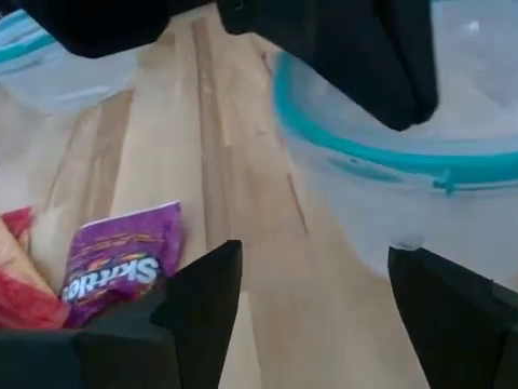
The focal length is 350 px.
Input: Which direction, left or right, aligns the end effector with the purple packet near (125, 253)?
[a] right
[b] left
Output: b
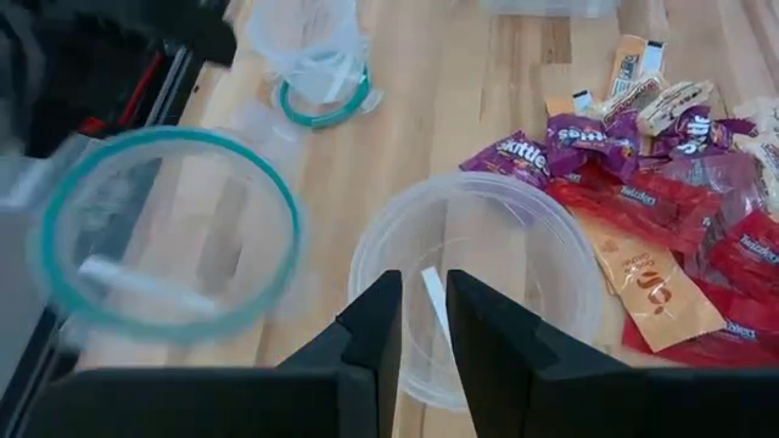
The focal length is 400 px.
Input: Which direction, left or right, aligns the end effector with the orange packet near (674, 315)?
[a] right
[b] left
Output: a
